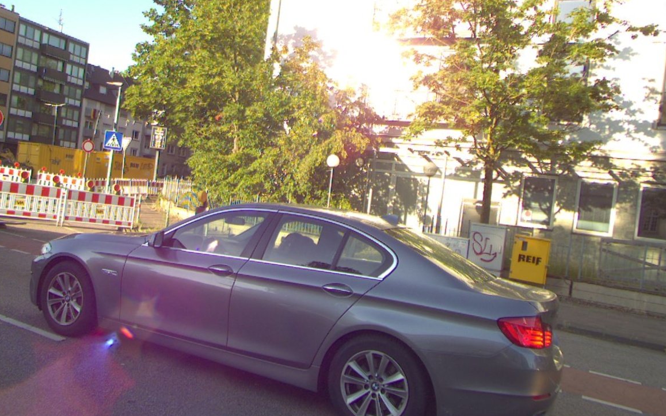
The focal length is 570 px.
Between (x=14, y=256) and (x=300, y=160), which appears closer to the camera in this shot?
(x=14, y=256)

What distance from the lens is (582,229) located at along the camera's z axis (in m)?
18.5

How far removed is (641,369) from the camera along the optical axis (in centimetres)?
805

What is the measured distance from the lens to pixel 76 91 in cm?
7310

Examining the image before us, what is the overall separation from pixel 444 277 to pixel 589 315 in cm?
935

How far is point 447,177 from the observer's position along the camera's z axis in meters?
19.8

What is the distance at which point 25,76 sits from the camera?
65035mm

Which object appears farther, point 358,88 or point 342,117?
point 358,88

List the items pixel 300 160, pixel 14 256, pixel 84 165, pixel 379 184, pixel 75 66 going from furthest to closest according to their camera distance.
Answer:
pixel 75 66 → pixel 84 165 → pixel 379 184 → pixel 300 160 → pixel 14 256

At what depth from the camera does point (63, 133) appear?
71.7 m

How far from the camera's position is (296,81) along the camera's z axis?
57.7 ft

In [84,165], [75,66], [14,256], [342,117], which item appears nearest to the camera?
[14,256]

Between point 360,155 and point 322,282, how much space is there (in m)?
17.1

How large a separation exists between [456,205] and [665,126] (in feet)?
20.2

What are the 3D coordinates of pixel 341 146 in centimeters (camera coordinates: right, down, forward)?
(18, -170, 1645)

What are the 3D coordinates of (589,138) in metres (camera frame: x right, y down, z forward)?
(7.67, -2.05, 18.46)

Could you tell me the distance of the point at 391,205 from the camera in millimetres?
20515

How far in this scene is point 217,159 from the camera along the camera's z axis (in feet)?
60.1

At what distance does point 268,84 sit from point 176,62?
3.73 m

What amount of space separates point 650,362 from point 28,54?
73.3 meters

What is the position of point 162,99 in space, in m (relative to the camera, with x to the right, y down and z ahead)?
(-6.76, -4.15, 21.75)

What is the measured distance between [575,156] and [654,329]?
18.4ft

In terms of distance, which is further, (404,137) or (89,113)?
(89,113)
